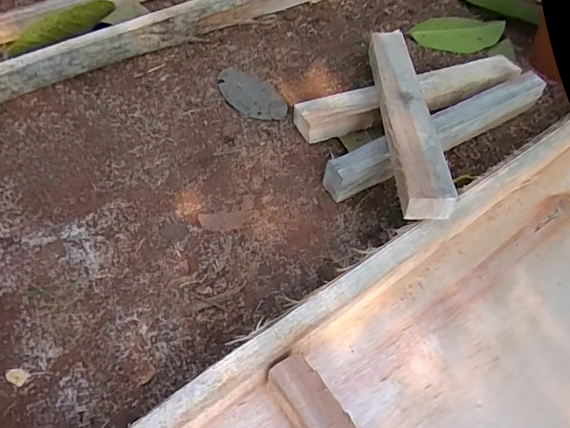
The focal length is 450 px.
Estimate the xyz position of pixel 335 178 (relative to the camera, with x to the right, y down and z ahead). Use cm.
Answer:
(7.1, -5.1, 63.5)

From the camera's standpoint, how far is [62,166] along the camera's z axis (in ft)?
2.225

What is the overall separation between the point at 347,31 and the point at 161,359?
72.8cm

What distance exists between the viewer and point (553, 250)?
0.617m

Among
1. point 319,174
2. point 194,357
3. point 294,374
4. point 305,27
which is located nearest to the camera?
point 294,374

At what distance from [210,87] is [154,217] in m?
0.277

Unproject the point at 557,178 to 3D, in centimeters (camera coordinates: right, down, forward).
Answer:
(41.7, -5.5, 69.0)

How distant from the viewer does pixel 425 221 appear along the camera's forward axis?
0.564 meters

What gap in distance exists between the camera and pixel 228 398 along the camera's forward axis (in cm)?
45.2

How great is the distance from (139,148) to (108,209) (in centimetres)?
12.0

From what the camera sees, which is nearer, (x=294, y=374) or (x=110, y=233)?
(x=294, y=374)

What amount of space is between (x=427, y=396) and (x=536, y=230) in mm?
300

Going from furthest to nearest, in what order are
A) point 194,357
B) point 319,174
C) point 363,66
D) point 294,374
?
point 363,66
point 319,174
point 194,357
point 294,374

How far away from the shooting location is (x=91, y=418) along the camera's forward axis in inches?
18.97

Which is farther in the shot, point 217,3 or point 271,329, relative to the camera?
point 217,3

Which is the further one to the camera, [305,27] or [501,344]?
[305,27]

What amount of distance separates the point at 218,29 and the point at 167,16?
10.0 cm

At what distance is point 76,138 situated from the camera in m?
0.709

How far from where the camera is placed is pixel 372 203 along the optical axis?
656 millimetres

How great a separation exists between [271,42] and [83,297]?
0.591m

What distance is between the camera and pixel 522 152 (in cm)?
64.6

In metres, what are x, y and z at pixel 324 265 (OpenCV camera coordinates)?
(0.053, 0.068, 0.595)

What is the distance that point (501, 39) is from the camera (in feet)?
3.004
